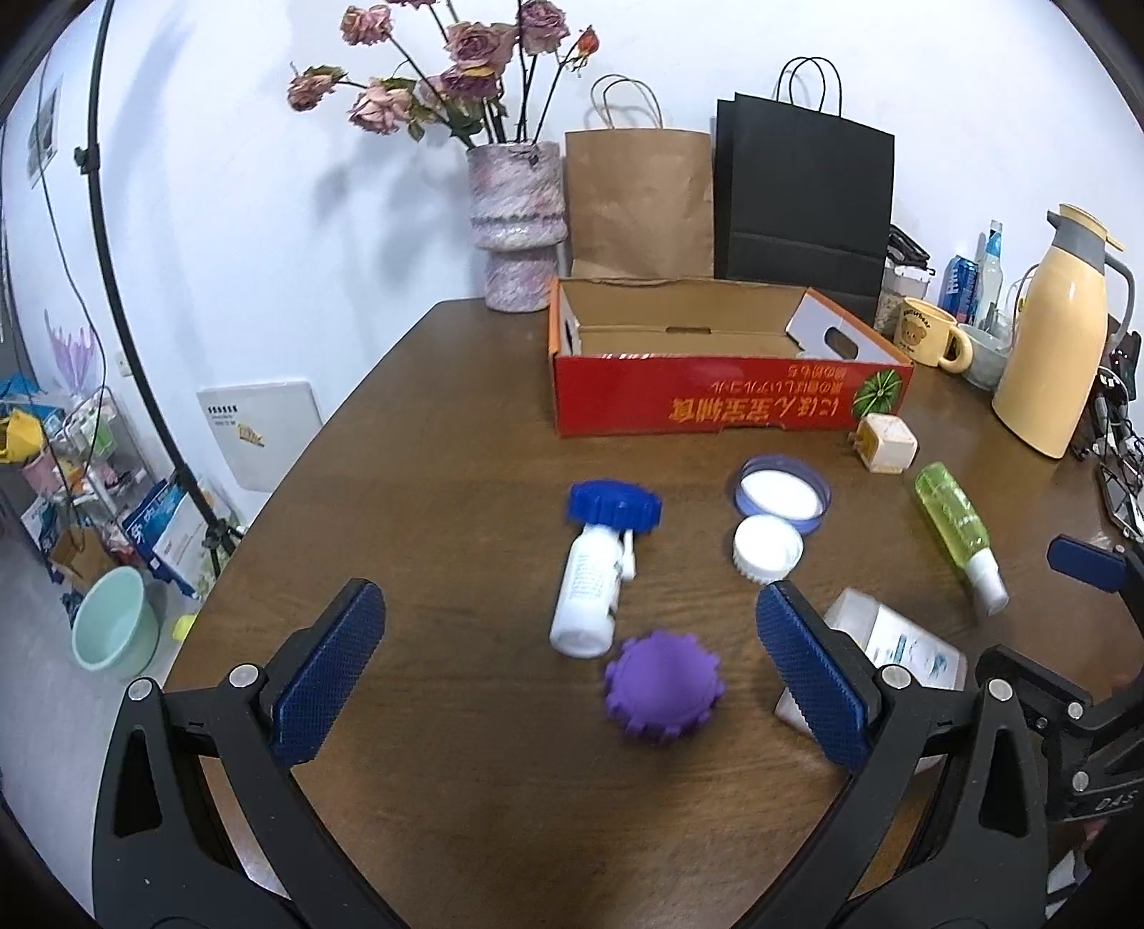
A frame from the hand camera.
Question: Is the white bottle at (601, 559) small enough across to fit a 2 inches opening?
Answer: yes

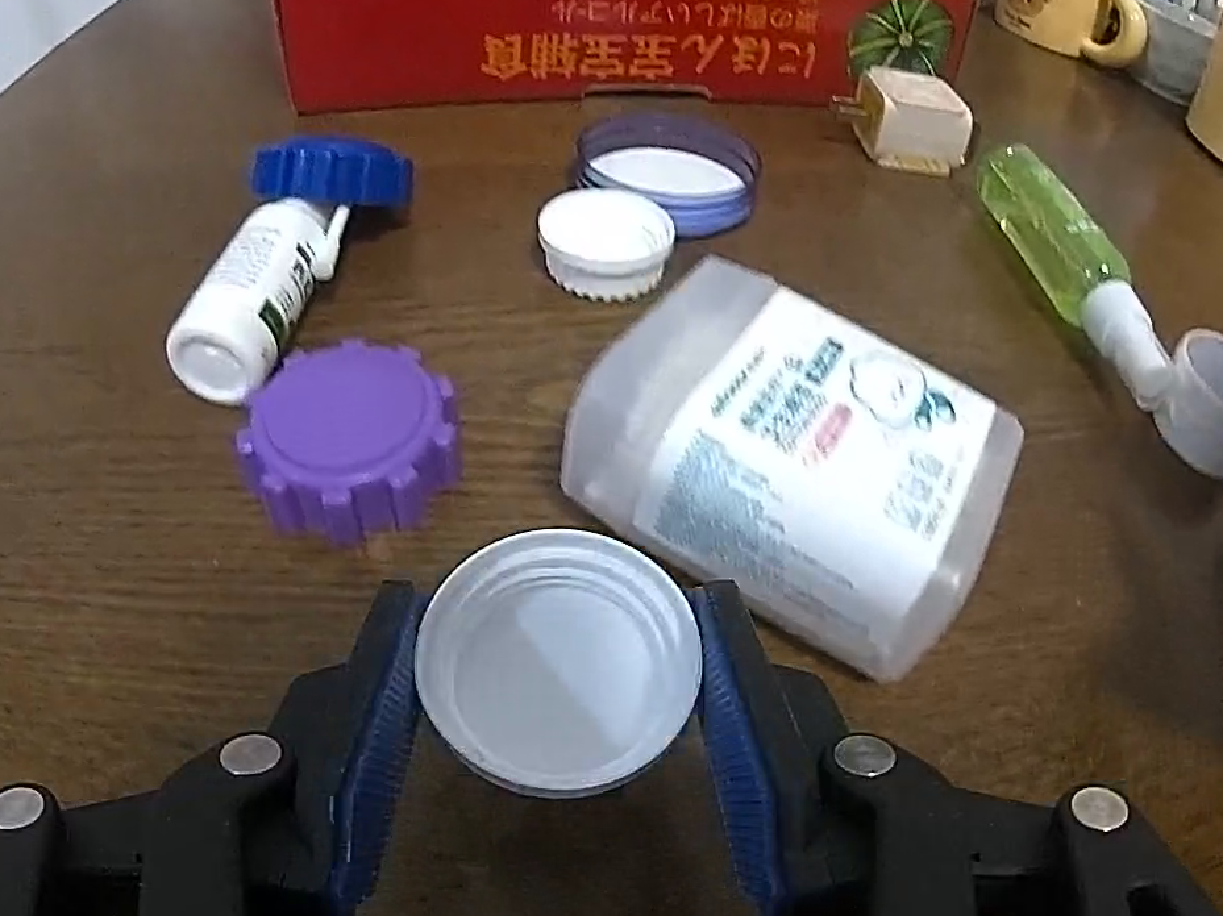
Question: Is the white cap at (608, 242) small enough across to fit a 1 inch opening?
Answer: no

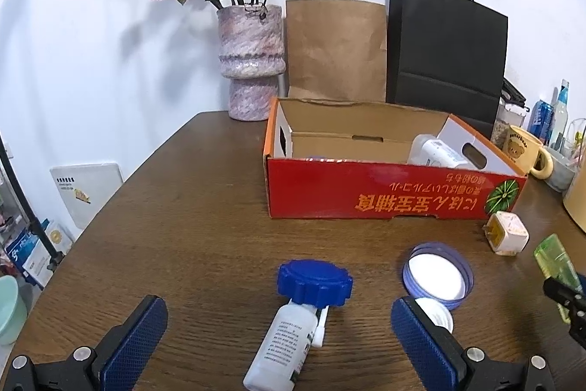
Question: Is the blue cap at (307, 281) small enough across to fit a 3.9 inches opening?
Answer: yes

